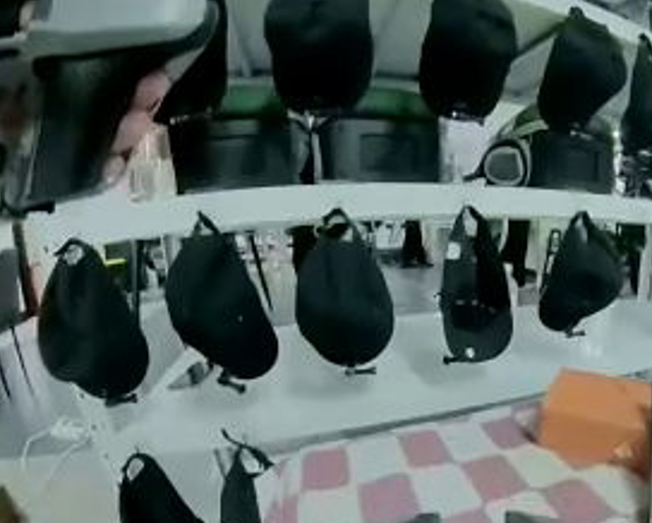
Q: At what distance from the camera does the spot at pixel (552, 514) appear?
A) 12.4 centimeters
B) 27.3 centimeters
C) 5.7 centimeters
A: B) 27.3 centimeters
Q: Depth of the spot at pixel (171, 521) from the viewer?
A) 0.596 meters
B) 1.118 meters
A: A) 0.596 meters
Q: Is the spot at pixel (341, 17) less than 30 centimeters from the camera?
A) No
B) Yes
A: A) No
